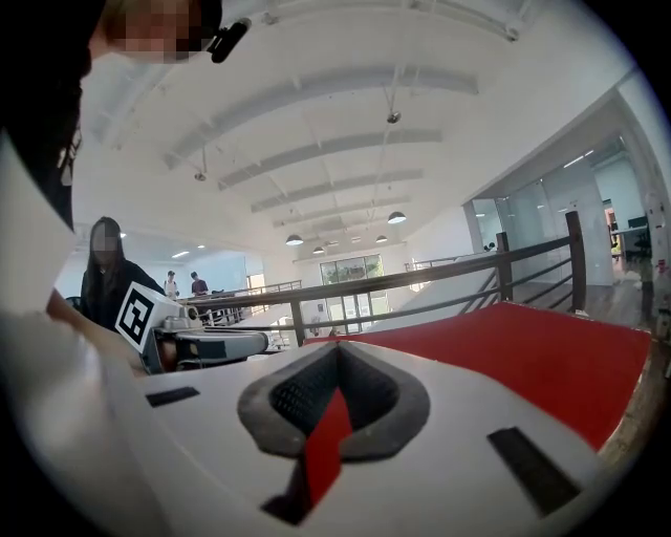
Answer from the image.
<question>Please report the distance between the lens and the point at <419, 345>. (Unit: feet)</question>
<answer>roughly 2 ft</answer>
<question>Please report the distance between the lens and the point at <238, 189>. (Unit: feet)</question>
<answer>roughly 13 ft</answer>
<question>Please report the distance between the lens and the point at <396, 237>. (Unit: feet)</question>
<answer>roughly 23 ft</answer>
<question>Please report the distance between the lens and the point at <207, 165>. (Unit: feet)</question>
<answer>roughly 9 ft</answer>
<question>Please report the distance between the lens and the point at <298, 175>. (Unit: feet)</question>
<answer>roughly 13 ft</answer>
